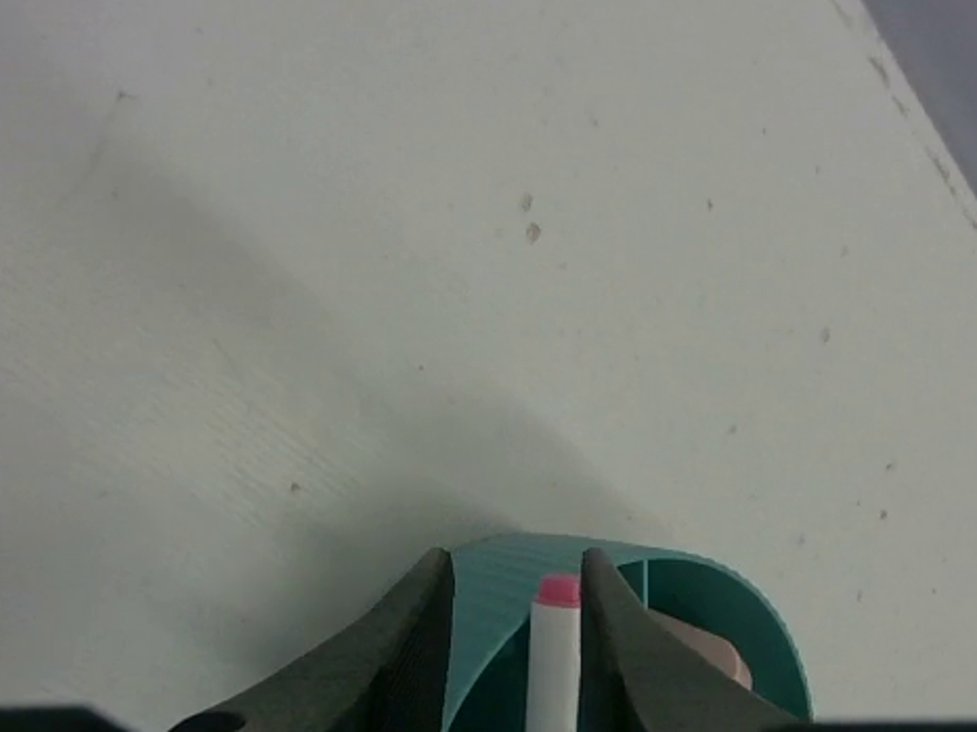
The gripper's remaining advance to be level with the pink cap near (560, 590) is 30 mm.
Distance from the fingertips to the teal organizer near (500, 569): 94 mm.
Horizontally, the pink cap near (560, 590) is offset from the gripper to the right.
